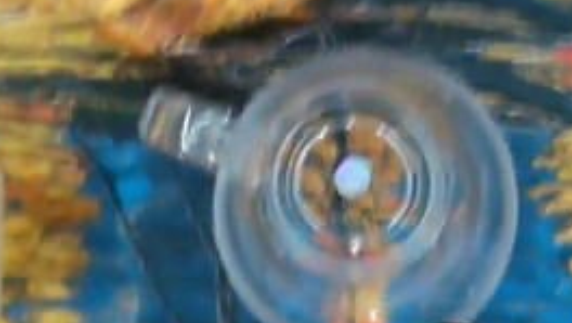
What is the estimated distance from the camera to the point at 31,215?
42.4 cm

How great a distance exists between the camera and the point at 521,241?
41.8cm

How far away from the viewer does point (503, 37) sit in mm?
414

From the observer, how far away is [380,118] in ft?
1.362

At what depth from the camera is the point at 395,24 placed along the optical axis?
0.416 metres

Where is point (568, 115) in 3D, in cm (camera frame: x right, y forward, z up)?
(12.1, 41.4, 1.9)

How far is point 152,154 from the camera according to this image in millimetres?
422

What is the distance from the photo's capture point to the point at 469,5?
0.414 m

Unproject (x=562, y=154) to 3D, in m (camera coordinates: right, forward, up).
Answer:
(0.118, 0.415, 0.003)

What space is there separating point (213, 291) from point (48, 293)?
7.0 centimetres

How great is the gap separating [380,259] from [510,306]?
5.9cm

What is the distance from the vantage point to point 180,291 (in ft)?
1.389

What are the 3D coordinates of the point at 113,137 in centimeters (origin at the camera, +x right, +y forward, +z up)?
(-7.3, 42.2, 1.0)

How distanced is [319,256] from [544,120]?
4.44 inches

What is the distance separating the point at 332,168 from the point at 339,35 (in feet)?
0.186

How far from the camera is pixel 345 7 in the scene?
416 millimetres

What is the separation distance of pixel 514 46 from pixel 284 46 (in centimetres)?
9.9
